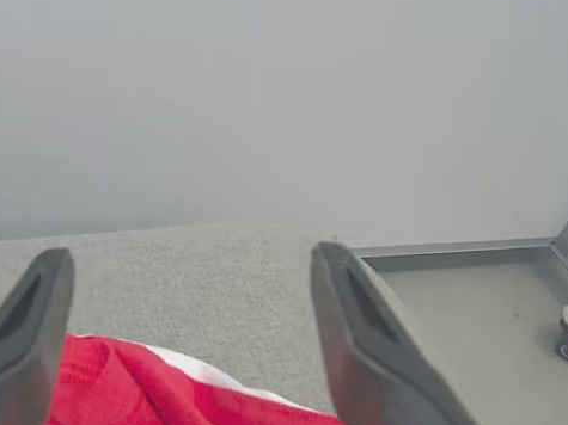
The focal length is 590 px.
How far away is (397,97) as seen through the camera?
0.700m

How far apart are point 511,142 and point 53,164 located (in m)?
0.581

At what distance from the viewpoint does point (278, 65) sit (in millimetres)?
614

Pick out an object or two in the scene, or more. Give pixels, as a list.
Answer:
- flat metal shelf (494,379)

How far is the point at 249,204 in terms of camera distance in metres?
0.755

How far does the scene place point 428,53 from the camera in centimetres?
66.6

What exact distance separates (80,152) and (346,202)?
0.362 metres

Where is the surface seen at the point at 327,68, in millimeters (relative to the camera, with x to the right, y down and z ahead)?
(45, -154, 638)

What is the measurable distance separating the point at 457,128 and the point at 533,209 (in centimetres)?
25.9

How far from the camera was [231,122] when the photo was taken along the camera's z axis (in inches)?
25.53

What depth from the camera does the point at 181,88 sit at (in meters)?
0.596

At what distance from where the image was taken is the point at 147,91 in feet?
1.917

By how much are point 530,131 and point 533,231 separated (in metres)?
0.219

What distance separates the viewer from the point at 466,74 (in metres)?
0.708

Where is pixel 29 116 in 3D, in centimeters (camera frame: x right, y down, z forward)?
(-25.4, -9.5, 55.8)
